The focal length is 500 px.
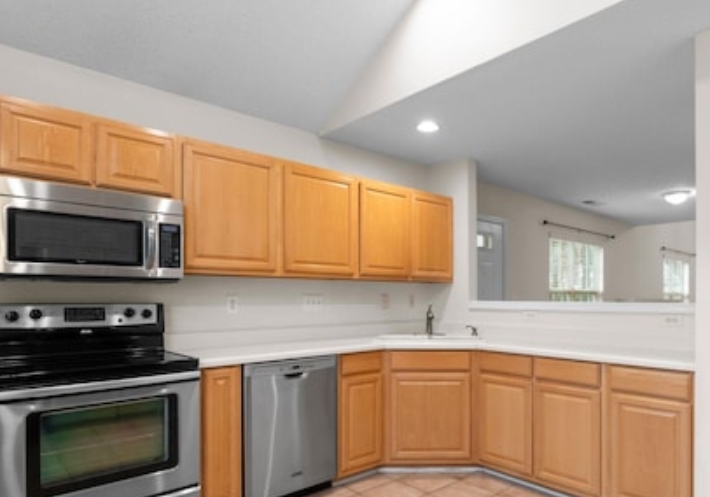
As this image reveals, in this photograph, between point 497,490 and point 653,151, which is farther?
point 653,151

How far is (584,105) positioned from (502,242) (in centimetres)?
231

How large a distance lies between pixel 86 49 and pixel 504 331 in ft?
10.1

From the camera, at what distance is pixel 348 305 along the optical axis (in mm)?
3947

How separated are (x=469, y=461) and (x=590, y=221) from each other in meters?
4.82

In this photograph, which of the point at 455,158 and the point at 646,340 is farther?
the point at 455,158

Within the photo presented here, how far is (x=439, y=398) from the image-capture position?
10.8 ft

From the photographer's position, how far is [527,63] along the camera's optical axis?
2.62 meters

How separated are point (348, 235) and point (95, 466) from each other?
6.52 feet

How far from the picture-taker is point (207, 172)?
10.0 feet

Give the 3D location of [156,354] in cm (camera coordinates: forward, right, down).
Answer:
(283, -104, 58)

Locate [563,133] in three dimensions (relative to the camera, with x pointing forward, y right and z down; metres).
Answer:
(3.66, 1.58, -0.86)

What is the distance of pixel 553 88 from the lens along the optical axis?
2888mm

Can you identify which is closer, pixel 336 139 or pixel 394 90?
pixel 394 90

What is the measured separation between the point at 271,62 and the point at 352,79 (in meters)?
0.53

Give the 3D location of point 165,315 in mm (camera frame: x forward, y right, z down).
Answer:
(3109, -1085, 414)

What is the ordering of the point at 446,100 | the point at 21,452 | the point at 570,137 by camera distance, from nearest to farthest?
the point at 21,452
the point at 446,100
the point at 570,137

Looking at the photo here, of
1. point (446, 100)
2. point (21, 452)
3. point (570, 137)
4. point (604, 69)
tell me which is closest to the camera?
point (21, 452)

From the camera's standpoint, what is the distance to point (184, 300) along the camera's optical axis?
3.20 meters

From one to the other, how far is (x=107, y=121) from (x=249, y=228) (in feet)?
2.83

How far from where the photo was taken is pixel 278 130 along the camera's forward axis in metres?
3.72

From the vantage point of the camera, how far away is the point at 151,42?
300cm

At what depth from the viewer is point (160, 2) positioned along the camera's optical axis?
9.35 ft
